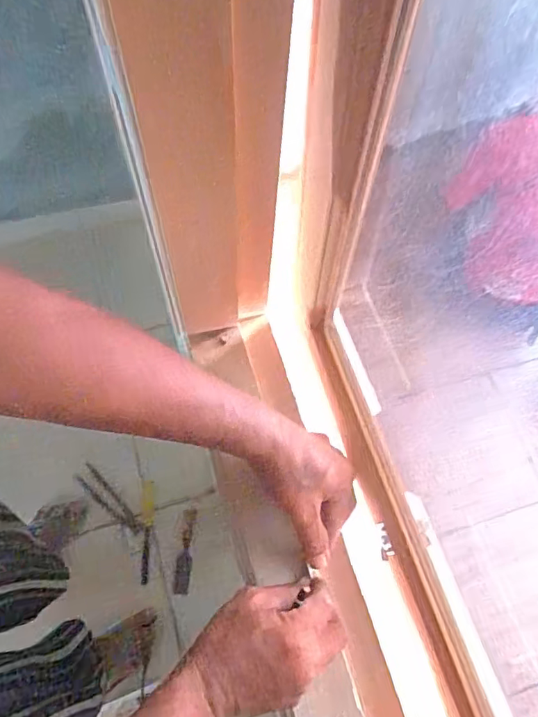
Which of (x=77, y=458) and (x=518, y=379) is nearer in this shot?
(x=77, y=458)

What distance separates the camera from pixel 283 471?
1.436ft

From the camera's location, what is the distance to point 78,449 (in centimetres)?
133.7

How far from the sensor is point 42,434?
131.4 centimetres

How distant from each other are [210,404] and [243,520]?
39.81 inches

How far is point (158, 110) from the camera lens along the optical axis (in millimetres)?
417

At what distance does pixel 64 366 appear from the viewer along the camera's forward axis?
1.067 feet

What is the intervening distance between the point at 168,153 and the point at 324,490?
323 millimetres

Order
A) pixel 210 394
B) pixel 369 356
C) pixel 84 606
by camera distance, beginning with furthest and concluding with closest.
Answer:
pixel 369 356 → pixel 84 606 → pixel 210 394

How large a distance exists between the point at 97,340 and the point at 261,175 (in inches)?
9.92

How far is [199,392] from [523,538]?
1356mm

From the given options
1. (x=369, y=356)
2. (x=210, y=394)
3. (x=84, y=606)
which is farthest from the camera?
(x=369, y=356)

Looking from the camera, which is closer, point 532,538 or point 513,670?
point 513,670

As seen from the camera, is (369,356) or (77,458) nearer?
(77,458)

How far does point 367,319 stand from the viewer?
4.637 feet

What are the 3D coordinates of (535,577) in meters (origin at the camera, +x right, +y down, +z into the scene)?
(0.714, 0.587, 1.377)

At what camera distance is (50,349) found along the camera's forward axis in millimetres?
317

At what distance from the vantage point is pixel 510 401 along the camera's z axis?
5.167 ft

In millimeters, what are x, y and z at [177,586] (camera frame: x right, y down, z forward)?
(-219, 547, 1256)

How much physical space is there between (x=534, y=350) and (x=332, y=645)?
1433 mm

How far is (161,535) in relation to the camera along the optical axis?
1304 mm

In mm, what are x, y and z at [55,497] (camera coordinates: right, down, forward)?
(-528, 343, 1302)

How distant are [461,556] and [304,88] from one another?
1337 mm
